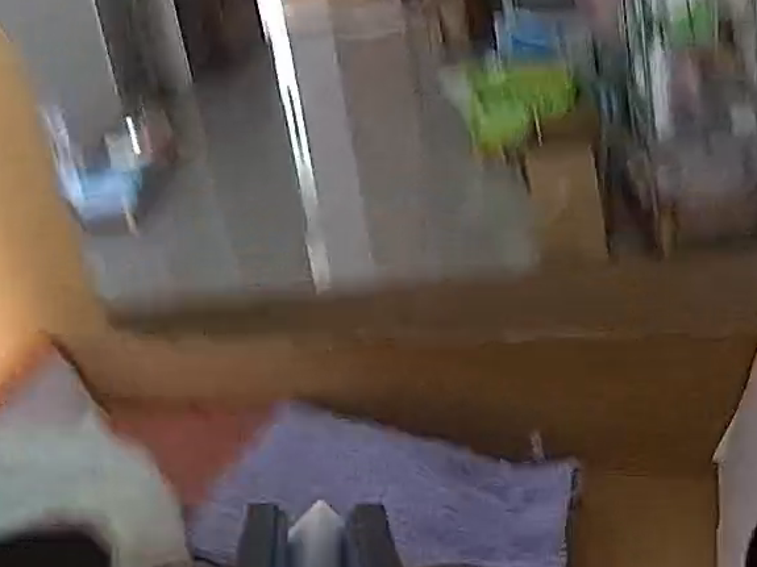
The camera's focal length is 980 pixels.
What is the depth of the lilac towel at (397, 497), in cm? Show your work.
Real size ≈ 13.4 cm
Edge pixels: (218, 479), (568, 515)
Size in the image = √((568 − 218)² + (515 − 479)²) = 352 px
Distance = focal length × real size ÷ size in the image = 980 × 13.4 ÷ 352 = 37.3 cm
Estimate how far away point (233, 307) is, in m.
0.60
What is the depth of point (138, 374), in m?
0.46
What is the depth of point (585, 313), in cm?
51.8
